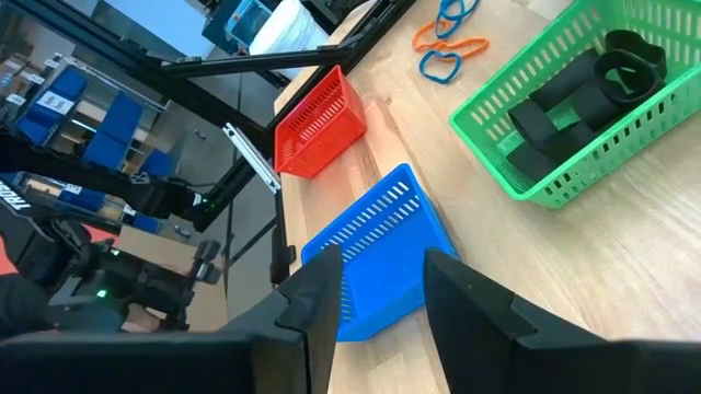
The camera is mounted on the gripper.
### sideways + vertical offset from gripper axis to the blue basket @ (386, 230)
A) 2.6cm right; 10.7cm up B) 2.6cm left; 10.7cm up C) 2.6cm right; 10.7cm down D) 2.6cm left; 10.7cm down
C

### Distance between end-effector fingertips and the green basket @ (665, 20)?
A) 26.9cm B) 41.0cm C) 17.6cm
A

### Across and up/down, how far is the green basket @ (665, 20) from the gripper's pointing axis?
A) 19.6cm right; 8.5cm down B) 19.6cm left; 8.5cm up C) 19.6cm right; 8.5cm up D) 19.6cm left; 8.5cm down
C

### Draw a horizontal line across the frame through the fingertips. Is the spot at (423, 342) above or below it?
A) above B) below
B

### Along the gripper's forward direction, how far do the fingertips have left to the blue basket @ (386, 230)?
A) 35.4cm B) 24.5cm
B

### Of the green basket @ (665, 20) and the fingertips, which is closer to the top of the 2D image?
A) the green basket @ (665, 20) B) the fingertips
A

